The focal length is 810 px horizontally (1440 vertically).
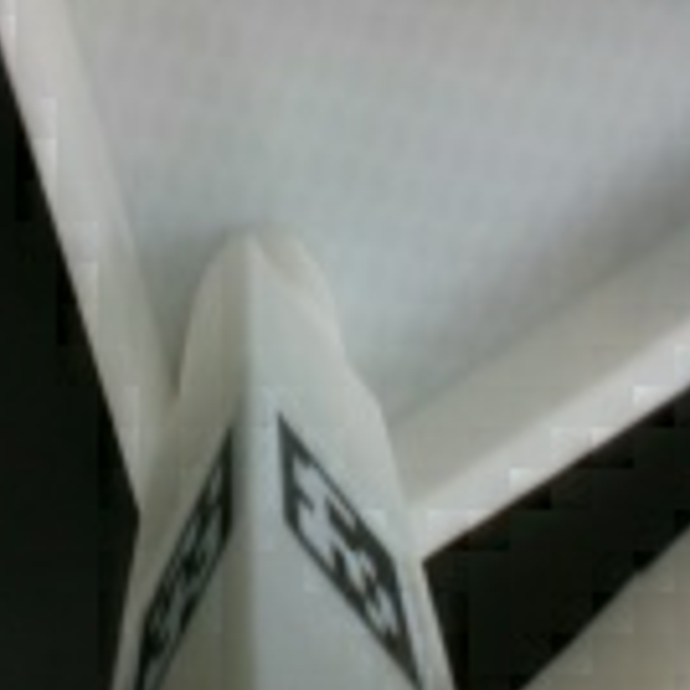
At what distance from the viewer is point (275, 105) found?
0.169m

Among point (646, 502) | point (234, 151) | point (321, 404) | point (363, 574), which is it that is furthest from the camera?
point (646, 502)

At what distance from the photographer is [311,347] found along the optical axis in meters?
0.134

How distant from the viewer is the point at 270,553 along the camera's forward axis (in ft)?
0.270

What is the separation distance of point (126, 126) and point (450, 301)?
0.238ft

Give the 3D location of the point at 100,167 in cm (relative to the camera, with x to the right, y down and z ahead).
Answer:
(-4.8, -2.0, 15.7)

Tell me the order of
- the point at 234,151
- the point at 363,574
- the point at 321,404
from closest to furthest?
the point at 363,574 → the point at 321,404 → the point at 234,151

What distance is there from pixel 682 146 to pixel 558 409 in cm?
4.3

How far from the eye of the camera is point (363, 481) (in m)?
0.123

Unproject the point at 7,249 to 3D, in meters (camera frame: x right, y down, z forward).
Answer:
(-0.072, -0.011, 0.168)

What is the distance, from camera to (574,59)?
0.573ft

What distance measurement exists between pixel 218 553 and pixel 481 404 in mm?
103

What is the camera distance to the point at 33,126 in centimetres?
13.9

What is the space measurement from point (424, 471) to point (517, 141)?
0.146ft

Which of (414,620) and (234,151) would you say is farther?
(234,151)

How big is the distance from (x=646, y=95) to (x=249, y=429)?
118mm

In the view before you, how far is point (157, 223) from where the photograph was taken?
170 millimetres

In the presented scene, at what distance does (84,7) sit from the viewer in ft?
0.528

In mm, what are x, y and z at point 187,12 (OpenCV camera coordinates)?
(-32, -38, 164)

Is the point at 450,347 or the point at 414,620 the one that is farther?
the point at 450,347

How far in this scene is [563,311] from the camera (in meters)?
0.183

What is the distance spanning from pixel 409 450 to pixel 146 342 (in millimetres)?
57

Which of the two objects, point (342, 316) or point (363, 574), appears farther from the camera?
point (342, 316)
